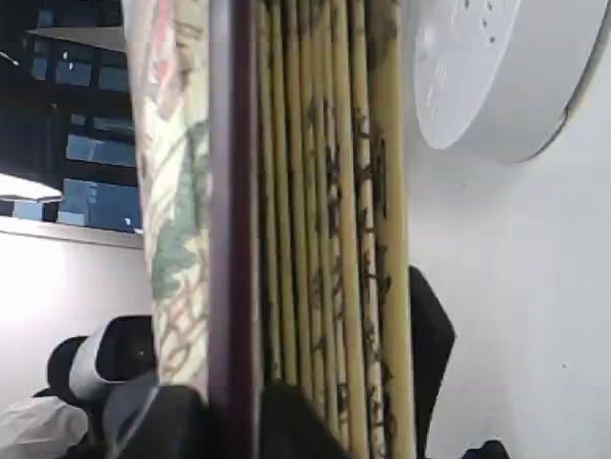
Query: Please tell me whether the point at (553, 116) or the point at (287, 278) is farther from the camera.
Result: The point at (553, 116)
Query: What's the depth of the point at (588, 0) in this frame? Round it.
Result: Approx. 31 centimetres
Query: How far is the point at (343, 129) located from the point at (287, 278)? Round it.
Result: Approx. 3 centimetres
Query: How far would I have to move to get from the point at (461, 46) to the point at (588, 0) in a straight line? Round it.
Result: Approx. 7 centimetres
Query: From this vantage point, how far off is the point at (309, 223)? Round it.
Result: Approx. 14 centimetres
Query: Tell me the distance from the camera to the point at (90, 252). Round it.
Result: Approx. 416 centimetres
